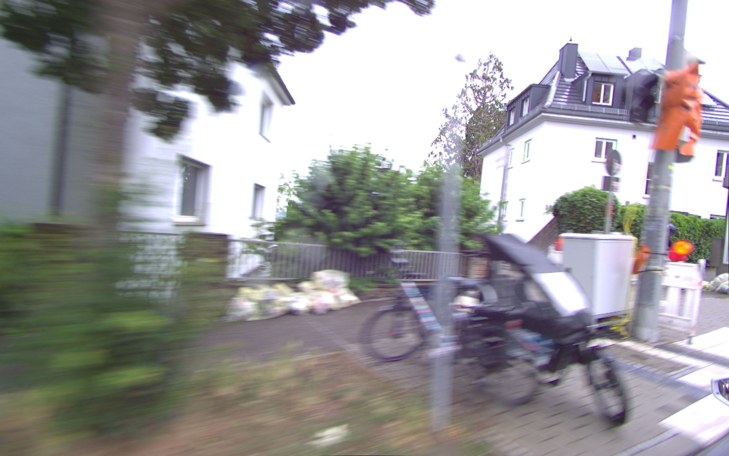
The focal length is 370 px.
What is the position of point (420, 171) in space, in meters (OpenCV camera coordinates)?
(1.25, -1.33, 8.75)

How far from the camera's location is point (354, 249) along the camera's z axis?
261 inches

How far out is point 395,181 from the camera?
6.79 meters

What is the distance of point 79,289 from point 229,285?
1.82 metres

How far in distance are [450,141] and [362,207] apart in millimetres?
4489

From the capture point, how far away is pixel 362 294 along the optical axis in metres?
6.87

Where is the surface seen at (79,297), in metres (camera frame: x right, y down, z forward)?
(-3.64, 0.81, 4.72)

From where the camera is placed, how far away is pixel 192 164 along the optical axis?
8.97 meters

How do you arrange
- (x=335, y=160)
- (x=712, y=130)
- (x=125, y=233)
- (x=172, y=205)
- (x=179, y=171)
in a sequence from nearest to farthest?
(x=125, y=233) < (x=335, y=160) < (x=172, y=205) < (x=179, y=171) < (x=712, y=130)

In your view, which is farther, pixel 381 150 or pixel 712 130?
pixel 712 130

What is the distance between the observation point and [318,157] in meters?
7.60

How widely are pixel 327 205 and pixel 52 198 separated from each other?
425 centimetres

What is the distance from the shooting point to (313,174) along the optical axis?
7.41 metres

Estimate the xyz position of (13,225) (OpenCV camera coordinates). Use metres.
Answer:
(-4.48, -0.06, 4.72)

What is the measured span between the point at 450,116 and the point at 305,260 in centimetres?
507

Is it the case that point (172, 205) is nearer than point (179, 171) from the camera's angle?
Yes

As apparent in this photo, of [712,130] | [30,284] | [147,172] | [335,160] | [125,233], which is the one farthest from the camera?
[712,130]

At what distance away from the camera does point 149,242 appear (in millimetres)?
1974

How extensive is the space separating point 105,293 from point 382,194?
16.5 ft

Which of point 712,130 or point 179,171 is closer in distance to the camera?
point 179,171

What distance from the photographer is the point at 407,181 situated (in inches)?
325

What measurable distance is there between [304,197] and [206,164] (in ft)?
11.7

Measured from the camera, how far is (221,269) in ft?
7.77
